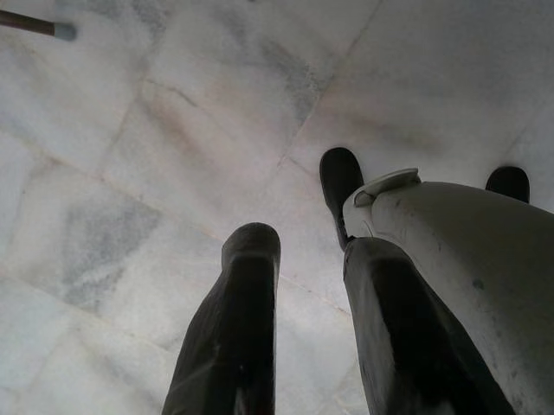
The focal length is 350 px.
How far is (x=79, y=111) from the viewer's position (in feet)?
2.080

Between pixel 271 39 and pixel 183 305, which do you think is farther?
pixel 183 305

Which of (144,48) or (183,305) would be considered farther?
(183,305)

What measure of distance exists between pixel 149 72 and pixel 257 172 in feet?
0.848

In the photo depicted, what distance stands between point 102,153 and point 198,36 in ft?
0.896

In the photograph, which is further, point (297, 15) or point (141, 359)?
point (141, 359)

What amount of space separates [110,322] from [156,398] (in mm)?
185

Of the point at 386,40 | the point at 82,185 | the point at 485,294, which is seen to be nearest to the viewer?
the point at 485,294

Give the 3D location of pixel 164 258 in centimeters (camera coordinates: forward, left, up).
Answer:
(66.7, 22.0, -9.8)

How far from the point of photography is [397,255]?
0.265ft

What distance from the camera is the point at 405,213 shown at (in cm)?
19.0

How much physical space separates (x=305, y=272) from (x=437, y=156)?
309 mm

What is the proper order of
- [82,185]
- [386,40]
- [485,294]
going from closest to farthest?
[485,294]
[386,40]
[82,185]

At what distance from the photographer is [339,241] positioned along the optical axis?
0.630 meters

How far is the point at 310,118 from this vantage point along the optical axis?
60.5 centimetres

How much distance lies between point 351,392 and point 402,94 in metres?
0.565

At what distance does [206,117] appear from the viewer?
0.619 m

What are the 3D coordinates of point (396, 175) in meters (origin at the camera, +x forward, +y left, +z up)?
(0.267, -0.088, 0.023)

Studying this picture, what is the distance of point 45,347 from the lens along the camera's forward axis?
71.6 centimetres

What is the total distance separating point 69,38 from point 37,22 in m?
0.050

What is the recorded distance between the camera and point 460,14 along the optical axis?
562mm

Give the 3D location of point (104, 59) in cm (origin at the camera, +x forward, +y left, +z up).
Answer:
(61.5, 31.1, 26.0)

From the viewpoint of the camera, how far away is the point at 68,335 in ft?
2.325
